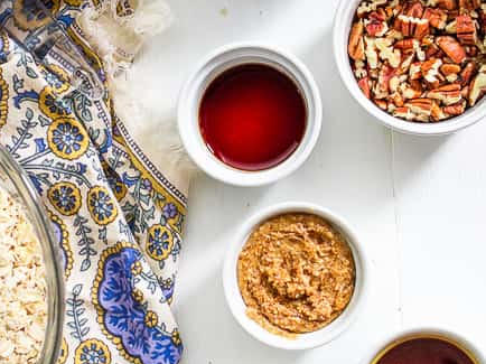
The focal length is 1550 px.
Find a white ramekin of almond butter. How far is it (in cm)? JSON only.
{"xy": [295, 276], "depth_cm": 78.4}
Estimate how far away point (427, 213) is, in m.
0.810
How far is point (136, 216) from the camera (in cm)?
80.7
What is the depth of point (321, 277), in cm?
78.3
